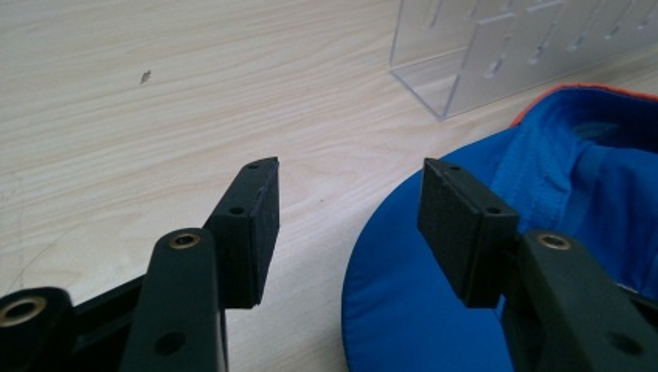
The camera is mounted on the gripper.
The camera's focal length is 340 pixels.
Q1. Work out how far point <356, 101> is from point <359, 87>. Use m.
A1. Looks like 0.016 m.

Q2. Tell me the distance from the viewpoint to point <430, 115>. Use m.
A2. I'd estimate 0.233 m.

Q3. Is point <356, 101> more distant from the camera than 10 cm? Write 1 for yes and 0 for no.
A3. 1

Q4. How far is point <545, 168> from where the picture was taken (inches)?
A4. Somewhere near 6.0 in.

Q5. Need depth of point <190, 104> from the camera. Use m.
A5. About 0.231 m from the camera.

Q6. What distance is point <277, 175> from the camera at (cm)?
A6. 10.5 cm, roughly.

